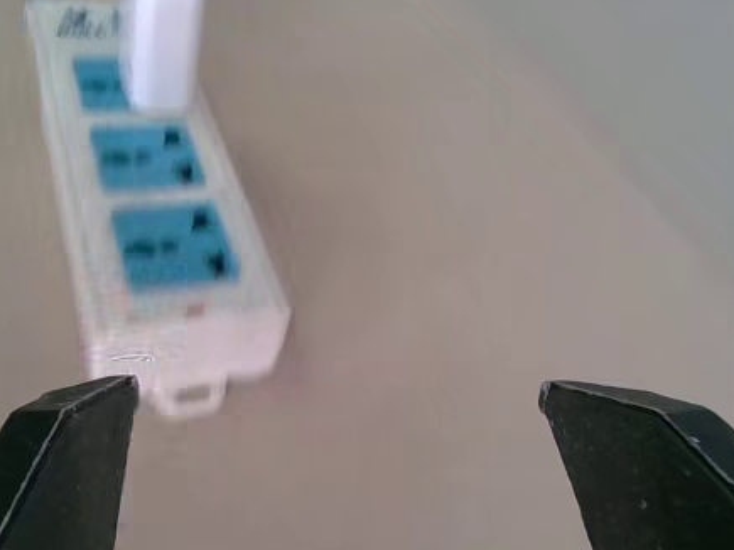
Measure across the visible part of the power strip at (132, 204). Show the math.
Real span: about 6.1 cm
Edge pixels: (61, 216), (240, 186)
Span in pixels = sqrt((240 - 61)^2 + (216 - 186)^2) = 181 px
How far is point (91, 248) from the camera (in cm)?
20.1
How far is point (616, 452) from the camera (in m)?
0.084
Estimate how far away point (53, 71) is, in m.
0.249
